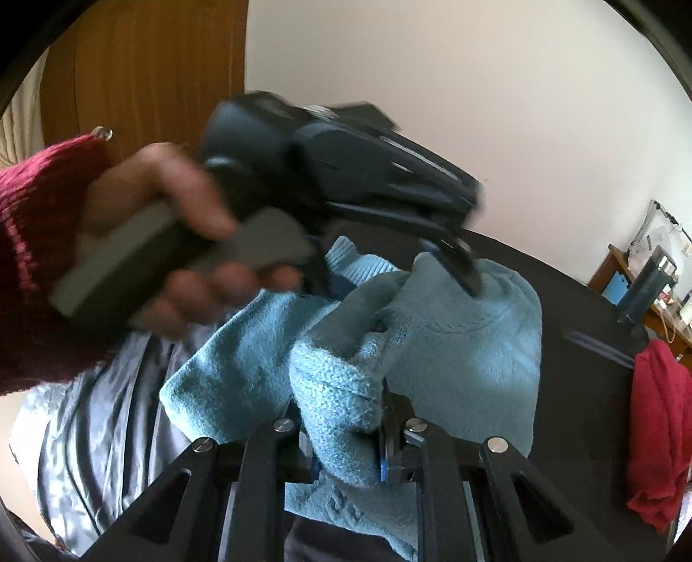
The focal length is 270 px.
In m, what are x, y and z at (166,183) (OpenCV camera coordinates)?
(-0.066, -0.043, 0.074)

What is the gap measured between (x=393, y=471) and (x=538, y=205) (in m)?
1.525

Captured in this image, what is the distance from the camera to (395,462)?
0.068 m

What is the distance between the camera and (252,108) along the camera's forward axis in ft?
0.267

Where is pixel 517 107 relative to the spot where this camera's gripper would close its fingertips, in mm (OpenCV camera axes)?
(775, -926, 653)

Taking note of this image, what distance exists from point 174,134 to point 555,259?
80.99 inches

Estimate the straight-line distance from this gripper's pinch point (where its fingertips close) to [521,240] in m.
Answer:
1.533

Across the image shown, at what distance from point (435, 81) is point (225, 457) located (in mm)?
1345

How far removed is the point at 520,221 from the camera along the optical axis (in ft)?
3.851

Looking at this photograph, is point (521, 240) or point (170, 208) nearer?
point (170, 208)

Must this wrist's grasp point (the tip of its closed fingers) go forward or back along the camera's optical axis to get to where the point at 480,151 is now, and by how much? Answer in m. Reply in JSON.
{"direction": "forward", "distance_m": 0.874}

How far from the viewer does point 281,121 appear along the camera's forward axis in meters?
0.087

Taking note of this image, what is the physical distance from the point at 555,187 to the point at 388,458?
60.31 inches

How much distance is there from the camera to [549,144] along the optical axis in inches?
33.04

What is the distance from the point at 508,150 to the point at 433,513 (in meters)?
1.407

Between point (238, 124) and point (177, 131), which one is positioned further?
point (177, 131)

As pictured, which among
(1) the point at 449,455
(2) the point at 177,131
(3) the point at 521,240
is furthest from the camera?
(3) the point at 521,240

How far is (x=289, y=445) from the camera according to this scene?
75 mm

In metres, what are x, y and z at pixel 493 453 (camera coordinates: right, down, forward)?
(0.044, 0.045, 0.062)

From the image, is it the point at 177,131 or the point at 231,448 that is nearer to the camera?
the point at 231,448

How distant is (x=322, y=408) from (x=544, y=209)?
1.545 m

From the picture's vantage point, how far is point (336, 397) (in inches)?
3.19

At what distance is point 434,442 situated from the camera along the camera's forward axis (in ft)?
0.234

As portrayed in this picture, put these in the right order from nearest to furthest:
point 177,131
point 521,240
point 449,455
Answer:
point 449,455, point 177,131, point 521,240

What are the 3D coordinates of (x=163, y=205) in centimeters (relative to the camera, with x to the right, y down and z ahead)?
(-7.2, -3.8, 8.2)

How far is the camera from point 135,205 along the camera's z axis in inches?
2.80

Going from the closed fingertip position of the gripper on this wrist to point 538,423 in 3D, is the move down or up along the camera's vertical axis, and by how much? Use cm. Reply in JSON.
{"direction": "down", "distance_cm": 10.7}
